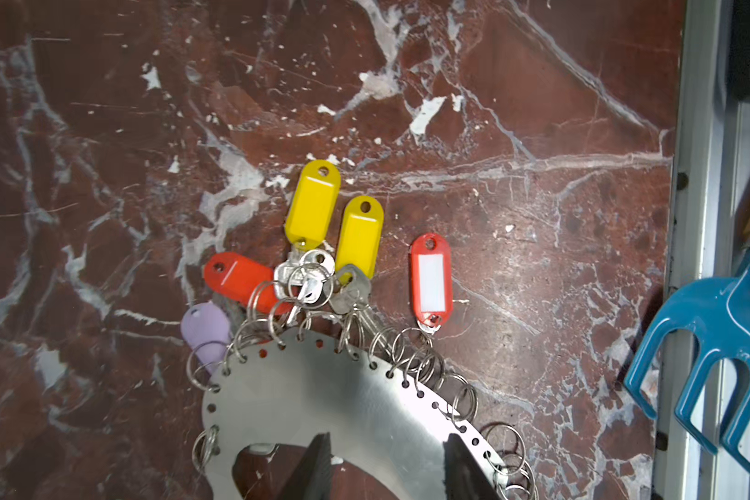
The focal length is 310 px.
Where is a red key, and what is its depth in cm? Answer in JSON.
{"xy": [430, 250], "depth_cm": 17.4}
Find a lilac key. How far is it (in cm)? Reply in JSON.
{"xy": [203, 323], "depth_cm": 16.8}
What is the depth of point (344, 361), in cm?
15.8
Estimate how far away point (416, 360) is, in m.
0.173
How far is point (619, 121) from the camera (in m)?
0.186
